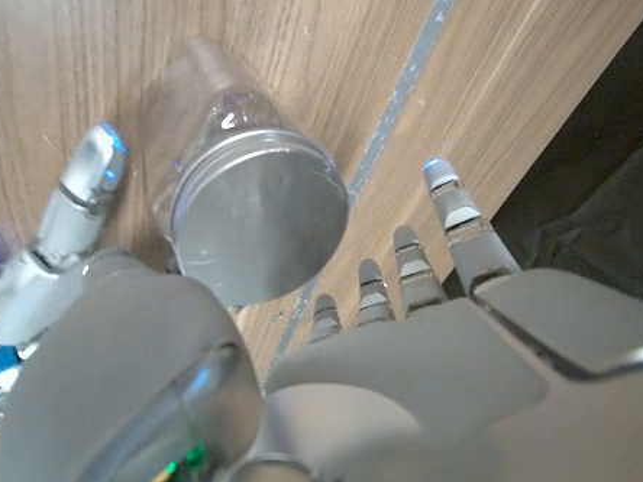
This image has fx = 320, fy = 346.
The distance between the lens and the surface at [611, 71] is 14.4 inches.
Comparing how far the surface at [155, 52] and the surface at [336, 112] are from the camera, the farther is the surface at [336, 112].
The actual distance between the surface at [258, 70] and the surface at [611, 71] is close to 15.2 inches.
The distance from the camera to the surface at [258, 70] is 8.5 inches.
